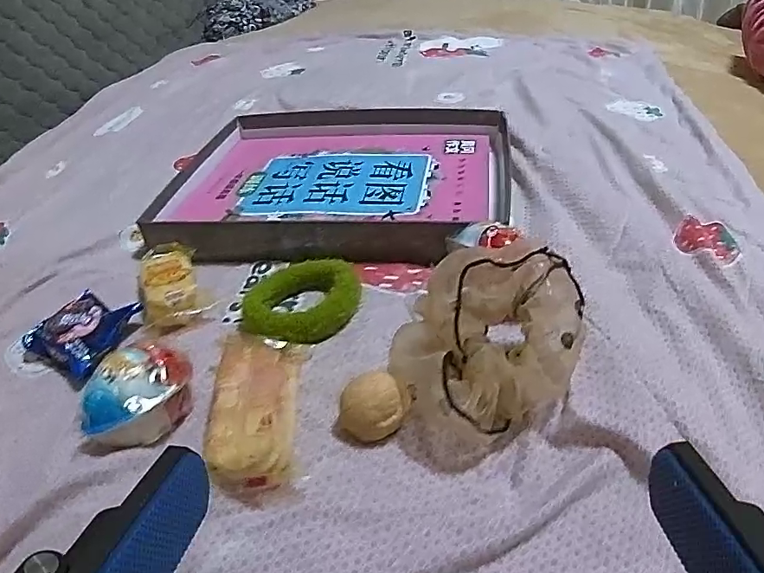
### How far from the camera would you say the walnut seen at (373, 405) is?
~24.3 cm

### I'm curious how wide the walnut seen at (373, 405) is.
~3.2 cm

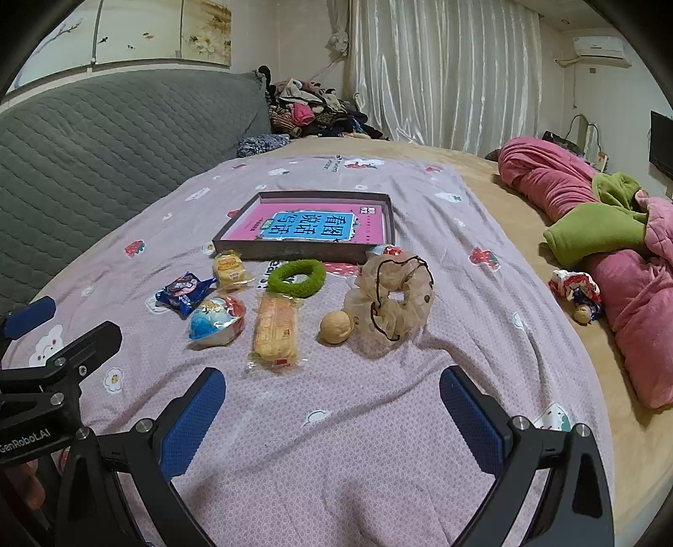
### How far from the camera would you say the dark shallow box seen at (294, 253) is?
~40.2 cm

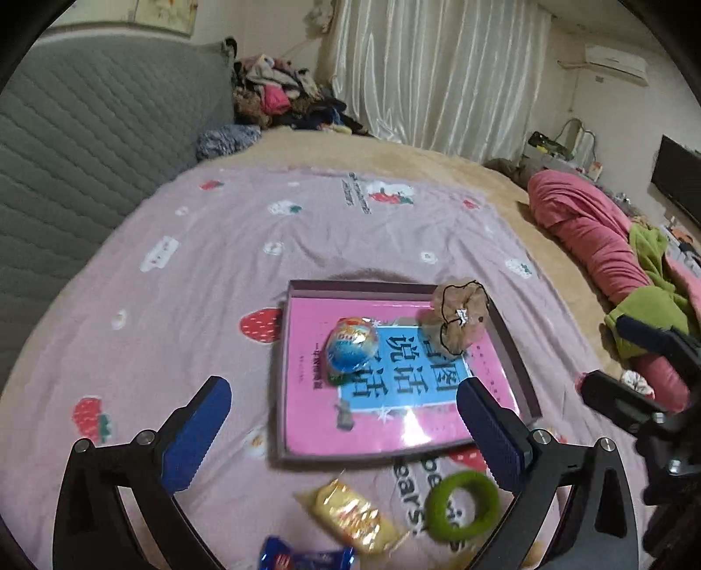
### How far from the camera would you say the blue egg-shaped toy seen at (353, 344) is?
~27.8 cm

